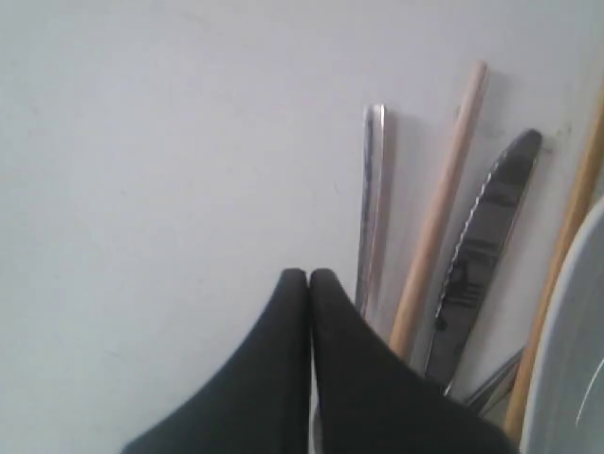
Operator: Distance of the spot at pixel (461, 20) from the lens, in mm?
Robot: Estimated at 177 mm.
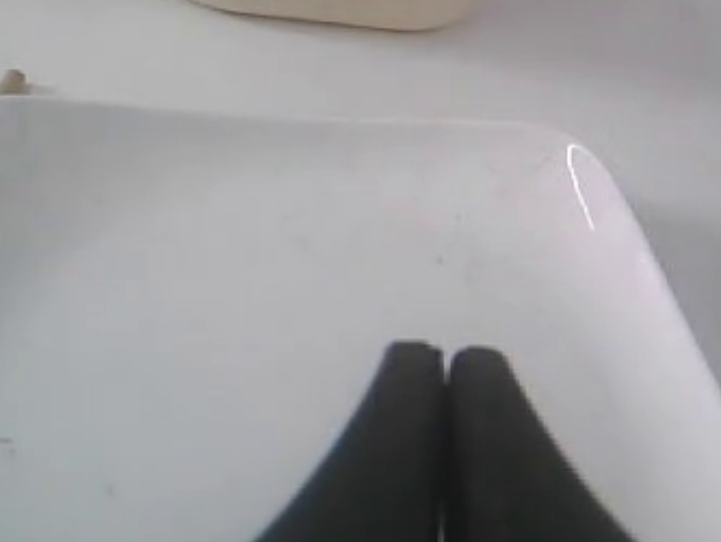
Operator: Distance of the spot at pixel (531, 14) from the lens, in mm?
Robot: Estimated at 525 mm.
